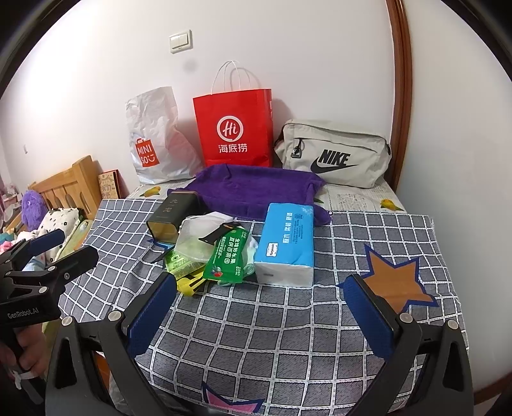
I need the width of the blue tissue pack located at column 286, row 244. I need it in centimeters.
Just about 8.5 cm.
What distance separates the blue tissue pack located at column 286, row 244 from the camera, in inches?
The camera is 11.7 in from the blue tissue pack located at column 286, row 244.
